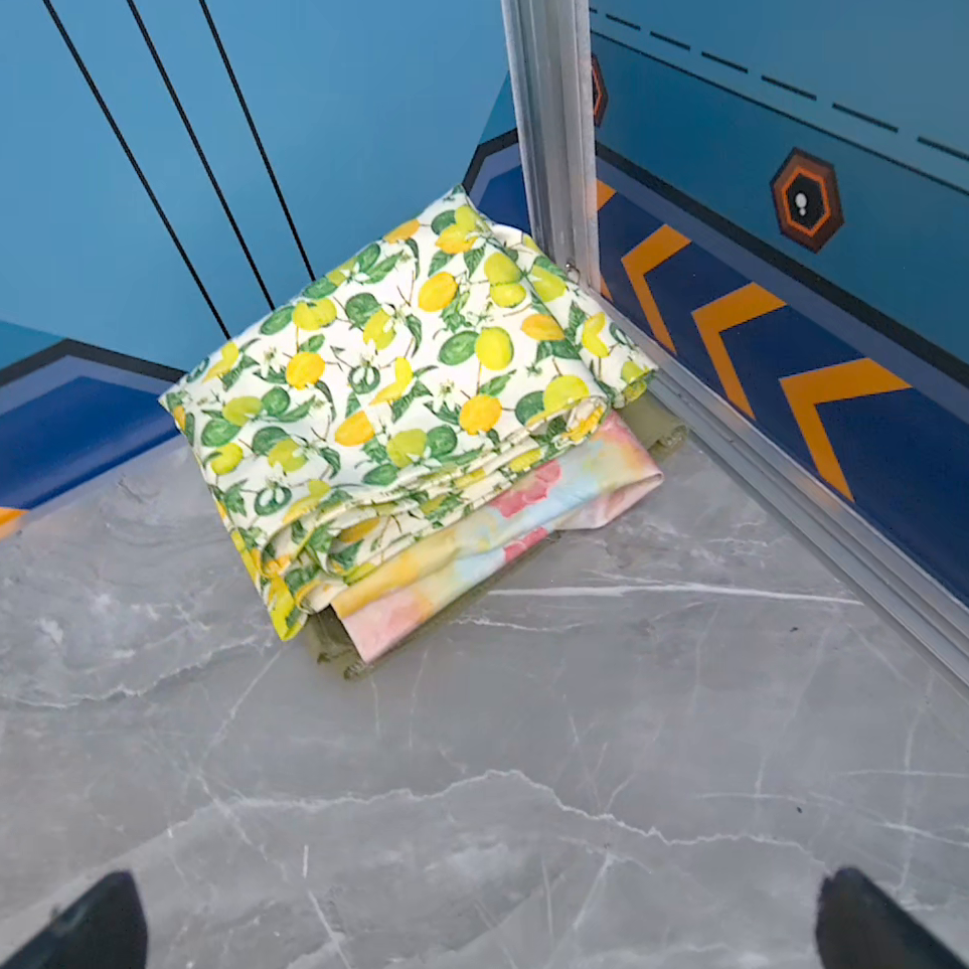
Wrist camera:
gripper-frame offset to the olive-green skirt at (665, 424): right by 109 millimetres, down by 39 millimetres, forward by 300 millimetres
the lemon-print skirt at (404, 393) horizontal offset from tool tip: left by 37 millimetres
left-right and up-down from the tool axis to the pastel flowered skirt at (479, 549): right by 3 millimetres, down by 74 millimetres
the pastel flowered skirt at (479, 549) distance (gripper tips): 240 millimetres
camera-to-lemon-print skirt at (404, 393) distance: 364 millimetres
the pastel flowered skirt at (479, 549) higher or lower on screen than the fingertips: higher
